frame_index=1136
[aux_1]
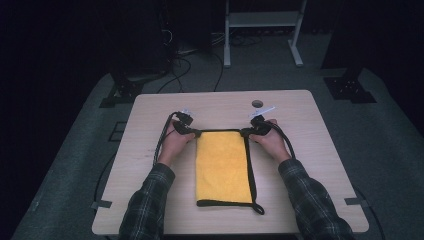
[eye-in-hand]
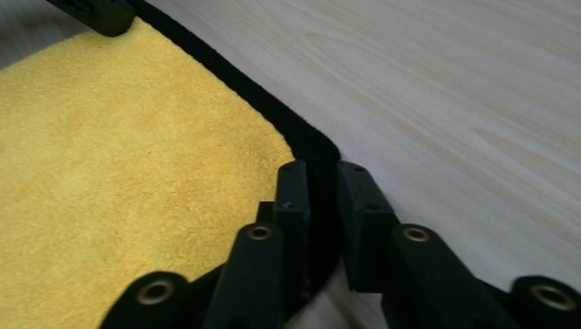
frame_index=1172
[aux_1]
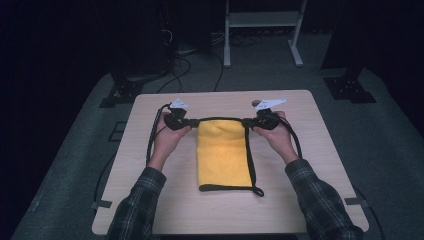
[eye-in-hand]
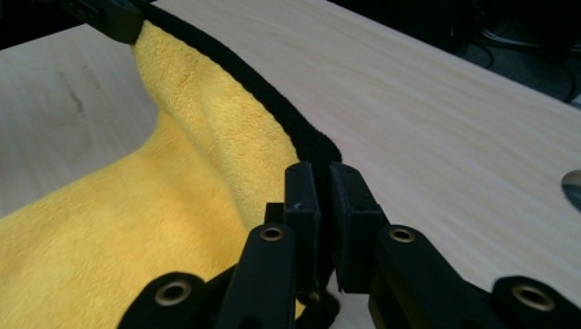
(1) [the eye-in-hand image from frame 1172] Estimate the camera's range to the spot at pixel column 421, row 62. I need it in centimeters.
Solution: 31 cm.
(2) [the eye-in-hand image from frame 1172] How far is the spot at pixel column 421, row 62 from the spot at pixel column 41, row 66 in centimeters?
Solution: 44 cm.
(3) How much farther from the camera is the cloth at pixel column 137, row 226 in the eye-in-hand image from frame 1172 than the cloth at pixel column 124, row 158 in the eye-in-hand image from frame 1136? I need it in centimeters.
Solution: 9 cm.
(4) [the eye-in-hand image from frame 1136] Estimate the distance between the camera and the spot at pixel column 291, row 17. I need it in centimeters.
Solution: 18 cm.
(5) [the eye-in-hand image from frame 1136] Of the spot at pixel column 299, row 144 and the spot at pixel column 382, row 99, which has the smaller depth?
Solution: The spot at pixel column 299, row 144.
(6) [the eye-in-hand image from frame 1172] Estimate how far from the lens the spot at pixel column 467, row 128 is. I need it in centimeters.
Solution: 25 cm.
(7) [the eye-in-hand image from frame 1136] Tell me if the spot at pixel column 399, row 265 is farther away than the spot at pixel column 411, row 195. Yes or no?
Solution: No.
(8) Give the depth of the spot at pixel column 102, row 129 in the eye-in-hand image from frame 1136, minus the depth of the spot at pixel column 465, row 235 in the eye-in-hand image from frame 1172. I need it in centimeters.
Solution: -6 cm.
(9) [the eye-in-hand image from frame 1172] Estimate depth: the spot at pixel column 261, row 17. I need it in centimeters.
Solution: 40 cm.
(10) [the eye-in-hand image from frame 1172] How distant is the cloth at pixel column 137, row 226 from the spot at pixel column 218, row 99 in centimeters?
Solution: 11 cm.
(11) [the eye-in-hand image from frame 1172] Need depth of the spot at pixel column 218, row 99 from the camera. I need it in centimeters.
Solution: 14 cm.
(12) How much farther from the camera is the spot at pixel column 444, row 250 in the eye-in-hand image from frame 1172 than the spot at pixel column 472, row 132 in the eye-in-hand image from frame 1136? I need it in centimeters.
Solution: 6 cm.
